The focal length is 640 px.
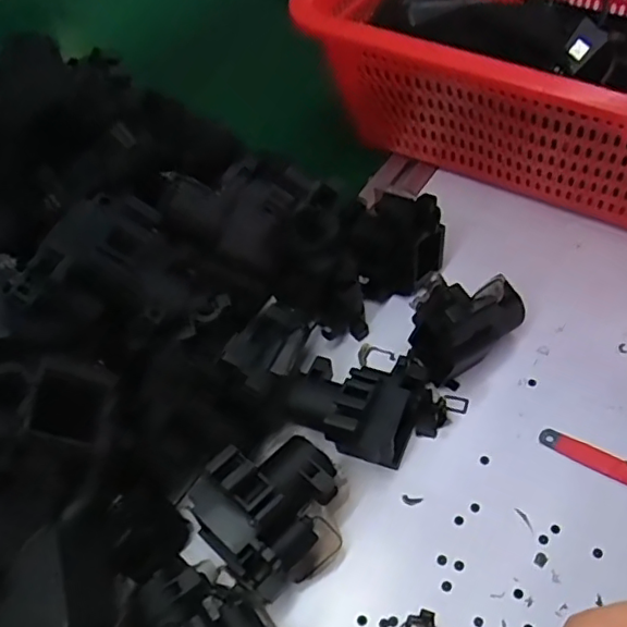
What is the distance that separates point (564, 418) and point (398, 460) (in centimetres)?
10.3

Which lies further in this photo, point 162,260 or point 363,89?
point 363,89

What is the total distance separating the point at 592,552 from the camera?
1.014ft

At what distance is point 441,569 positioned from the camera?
315 mm

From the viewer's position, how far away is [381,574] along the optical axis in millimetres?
318

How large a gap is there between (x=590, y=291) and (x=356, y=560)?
0.241 m

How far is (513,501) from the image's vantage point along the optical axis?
1.093 feet

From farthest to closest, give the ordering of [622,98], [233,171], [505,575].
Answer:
[233,171], [622,98], [505,575]

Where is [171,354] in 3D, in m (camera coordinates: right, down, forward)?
(-0.073, 0.023, 0.347)

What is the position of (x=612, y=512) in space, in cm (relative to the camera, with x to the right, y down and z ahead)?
(16.2, 10.8, 31.9)

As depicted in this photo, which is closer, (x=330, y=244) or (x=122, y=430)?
(x=122, y=430)

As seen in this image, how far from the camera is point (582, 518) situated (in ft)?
1.051

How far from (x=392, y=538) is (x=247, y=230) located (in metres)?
0.195

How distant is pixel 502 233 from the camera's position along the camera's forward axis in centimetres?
46.1

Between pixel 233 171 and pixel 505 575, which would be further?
pixel 233 171

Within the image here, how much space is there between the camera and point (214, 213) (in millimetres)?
389

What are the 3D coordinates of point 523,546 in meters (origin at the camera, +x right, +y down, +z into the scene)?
(0.111, 0.124, 0.317)

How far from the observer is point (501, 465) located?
13.70 inches

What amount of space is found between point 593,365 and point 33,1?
723 mm

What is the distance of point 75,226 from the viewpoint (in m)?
0.330

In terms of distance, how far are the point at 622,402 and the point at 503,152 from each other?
19.2 centimetres

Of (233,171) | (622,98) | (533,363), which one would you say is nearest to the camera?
(622,98)

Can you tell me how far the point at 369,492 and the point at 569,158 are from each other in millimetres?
251
